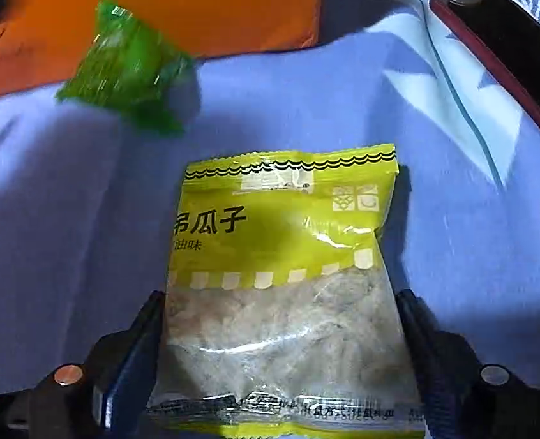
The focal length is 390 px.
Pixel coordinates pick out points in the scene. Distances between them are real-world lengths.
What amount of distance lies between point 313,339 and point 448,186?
0.088m

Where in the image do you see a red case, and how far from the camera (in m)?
[537, 74], 0.177 m

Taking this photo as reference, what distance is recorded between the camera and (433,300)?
0.123 metres

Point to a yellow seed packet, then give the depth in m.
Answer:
[288,285], 0.109 m

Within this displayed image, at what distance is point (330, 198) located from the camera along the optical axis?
125 mm

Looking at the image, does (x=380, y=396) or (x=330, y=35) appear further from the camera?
(x=330, y=35)

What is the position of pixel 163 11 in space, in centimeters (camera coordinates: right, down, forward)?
(-5.2, -9.9, 16.6)

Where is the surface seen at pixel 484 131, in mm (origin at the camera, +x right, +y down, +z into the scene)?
(99, -40, 160)

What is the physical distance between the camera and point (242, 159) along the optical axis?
5.38 inches

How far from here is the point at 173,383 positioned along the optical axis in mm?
96

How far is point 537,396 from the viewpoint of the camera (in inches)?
2.66

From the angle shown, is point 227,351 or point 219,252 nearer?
point 227,351

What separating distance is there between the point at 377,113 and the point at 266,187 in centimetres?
6.8

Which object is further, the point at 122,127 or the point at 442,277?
the point at 122,127

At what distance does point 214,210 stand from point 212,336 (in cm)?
4.3

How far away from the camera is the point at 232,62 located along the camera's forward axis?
194 millimetres

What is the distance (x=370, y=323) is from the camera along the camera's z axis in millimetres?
99

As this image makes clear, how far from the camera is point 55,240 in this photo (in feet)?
0.474

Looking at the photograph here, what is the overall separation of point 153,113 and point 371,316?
0.120 m
